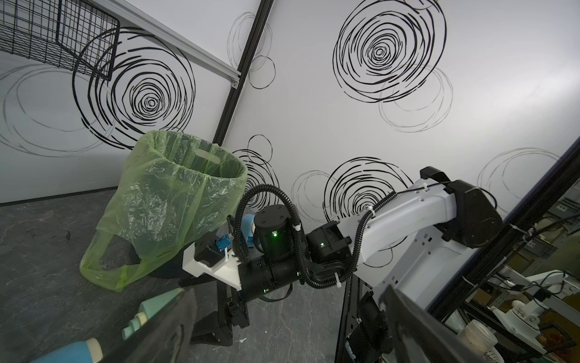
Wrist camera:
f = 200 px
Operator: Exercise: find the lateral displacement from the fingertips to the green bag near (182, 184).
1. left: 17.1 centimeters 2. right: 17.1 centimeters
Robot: 1
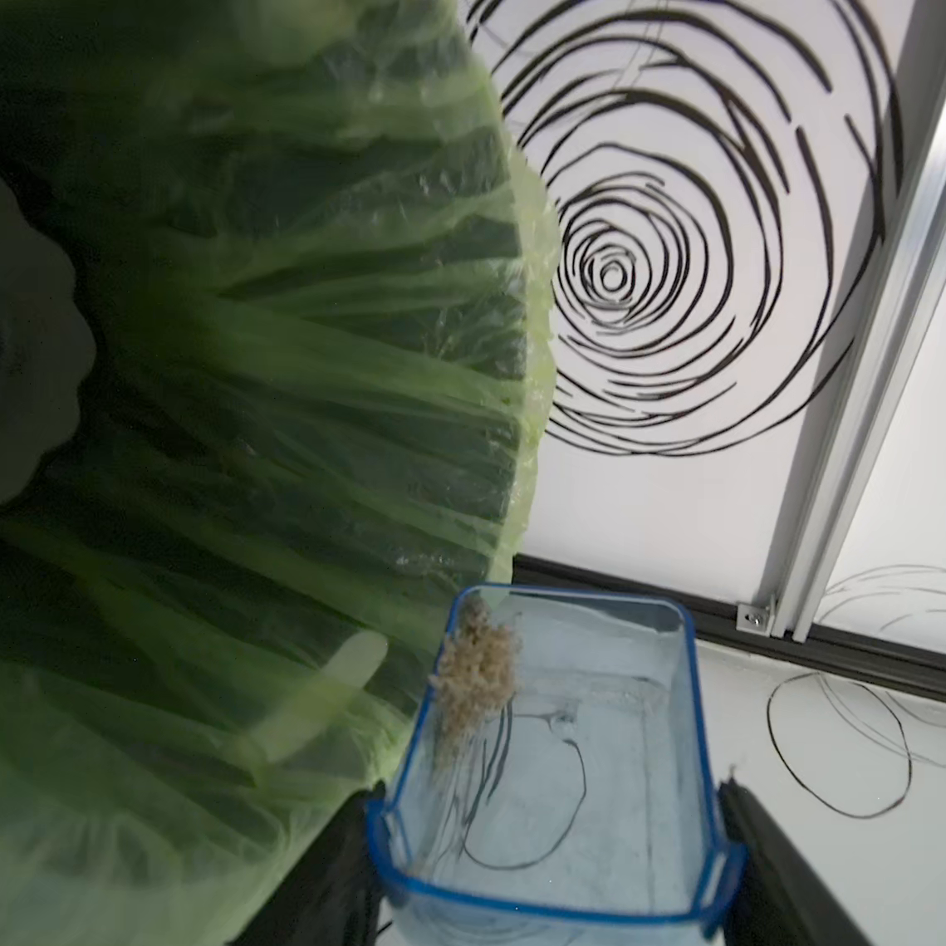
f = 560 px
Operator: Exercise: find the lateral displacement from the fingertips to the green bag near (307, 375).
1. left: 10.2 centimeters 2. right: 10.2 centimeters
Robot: 1
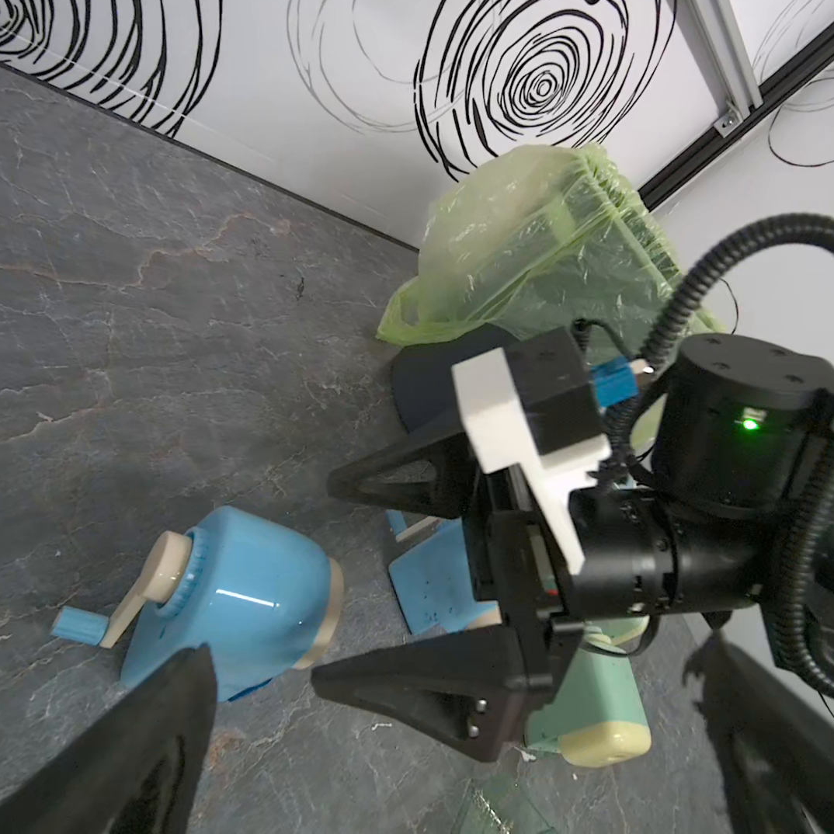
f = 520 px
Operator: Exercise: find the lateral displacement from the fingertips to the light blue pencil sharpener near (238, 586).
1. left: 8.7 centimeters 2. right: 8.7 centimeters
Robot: 1
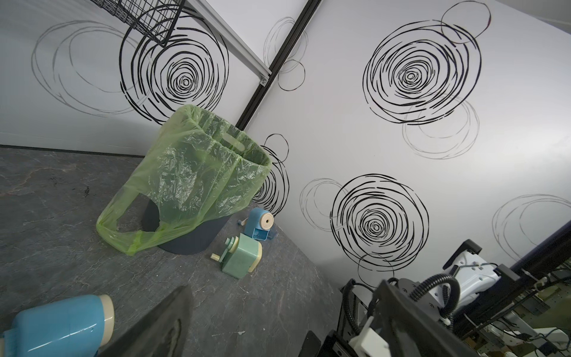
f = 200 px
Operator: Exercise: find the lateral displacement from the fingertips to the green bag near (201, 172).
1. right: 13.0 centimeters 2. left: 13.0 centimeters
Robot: 2
